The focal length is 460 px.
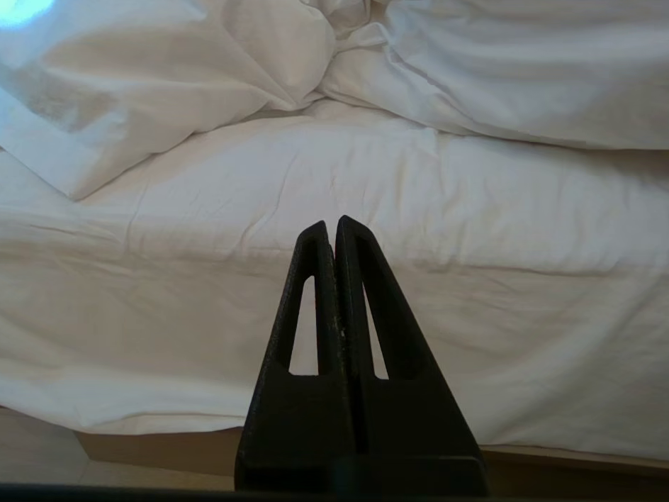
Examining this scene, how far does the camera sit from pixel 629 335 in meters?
0.420

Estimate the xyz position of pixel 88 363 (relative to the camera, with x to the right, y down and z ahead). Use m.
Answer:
(-0.292, 0.134, 0.522)

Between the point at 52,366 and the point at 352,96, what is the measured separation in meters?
0.494

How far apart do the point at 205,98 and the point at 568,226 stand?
35.5cm

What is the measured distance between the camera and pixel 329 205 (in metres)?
0.416

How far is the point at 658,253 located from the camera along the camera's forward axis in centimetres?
39.6

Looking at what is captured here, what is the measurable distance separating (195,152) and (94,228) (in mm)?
122

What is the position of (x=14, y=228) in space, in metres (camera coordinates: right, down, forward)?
(-0.312, -0.022, 0.422)

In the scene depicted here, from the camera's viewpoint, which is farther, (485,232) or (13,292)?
(13,292)

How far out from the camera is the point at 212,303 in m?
0.444

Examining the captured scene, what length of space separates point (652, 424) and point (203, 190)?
484 millimetres

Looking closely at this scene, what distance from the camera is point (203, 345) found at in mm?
480

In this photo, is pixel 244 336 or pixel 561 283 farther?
pixel 244 336

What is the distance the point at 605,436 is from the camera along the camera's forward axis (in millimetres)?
482

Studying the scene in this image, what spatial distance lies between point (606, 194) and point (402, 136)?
0.193 m

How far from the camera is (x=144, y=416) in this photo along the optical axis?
1.684ft

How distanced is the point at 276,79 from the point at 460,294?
0.970ft

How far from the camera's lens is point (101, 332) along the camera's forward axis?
0.486 metres

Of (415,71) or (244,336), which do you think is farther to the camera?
(415,71)

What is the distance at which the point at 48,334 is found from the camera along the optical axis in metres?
0.499

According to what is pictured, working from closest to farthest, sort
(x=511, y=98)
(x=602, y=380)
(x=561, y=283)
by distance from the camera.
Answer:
(x=561, y=283), (x=602, y=380), (x=511, y=98)

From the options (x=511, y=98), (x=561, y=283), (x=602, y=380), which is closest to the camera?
(x=561, y=283)

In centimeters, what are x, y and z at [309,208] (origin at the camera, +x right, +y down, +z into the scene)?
(-2.4, -3.8, 41.4)
